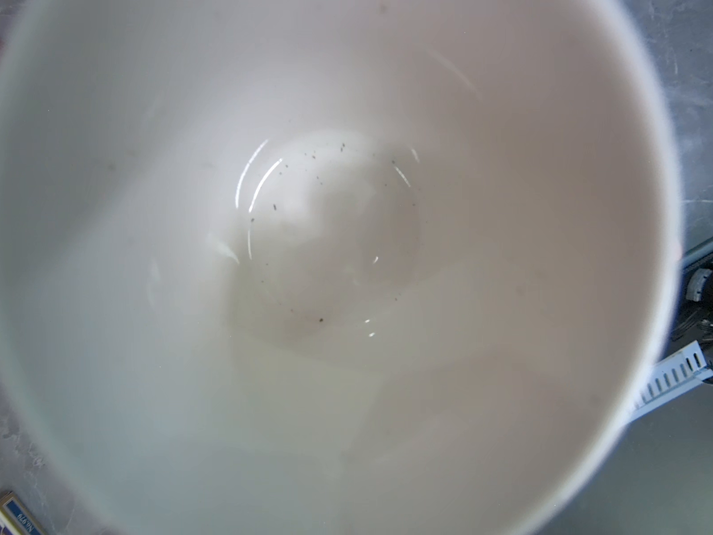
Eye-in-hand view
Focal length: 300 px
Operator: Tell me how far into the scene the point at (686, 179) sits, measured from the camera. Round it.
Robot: 34 cm
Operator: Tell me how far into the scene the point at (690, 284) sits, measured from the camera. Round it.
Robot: 34 cm
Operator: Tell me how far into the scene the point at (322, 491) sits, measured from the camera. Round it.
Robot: 7 cm
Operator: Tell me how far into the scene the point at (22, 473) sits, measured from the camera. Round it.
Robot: 28 cm
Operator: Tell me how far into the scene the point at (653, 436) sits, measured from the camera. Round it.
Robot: 36 cm
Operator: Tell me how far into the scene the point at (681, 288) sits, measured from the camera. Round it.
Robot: 35 cm
